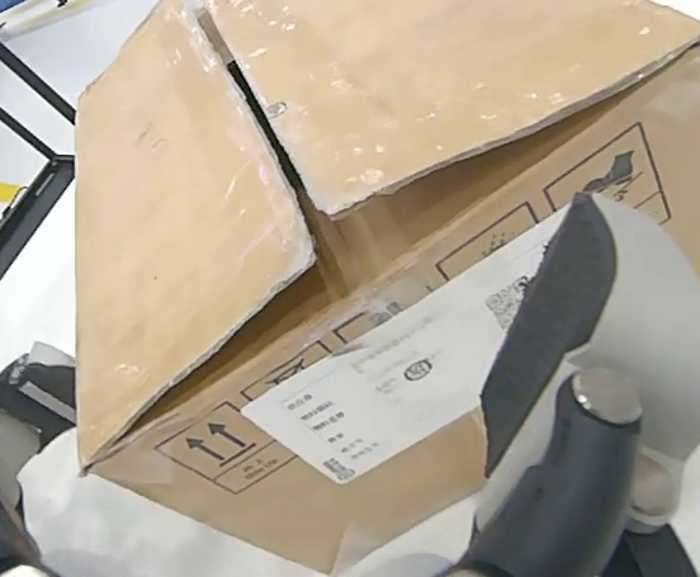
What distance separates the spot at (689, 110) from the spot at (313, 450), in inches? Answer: About 7.0 inches.
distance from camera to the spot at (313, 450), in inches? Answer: About 10.0 inches.
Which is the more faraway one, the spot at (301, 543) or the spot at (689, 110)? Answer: The spot at (301, 543).
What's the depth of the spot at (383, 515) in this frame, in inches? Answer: About 12.1 inches.
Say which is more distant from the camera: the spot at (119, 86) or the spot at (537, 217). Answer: The spot at (119, 86).
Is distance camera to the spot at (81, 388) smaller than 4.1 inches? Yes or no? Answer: No.
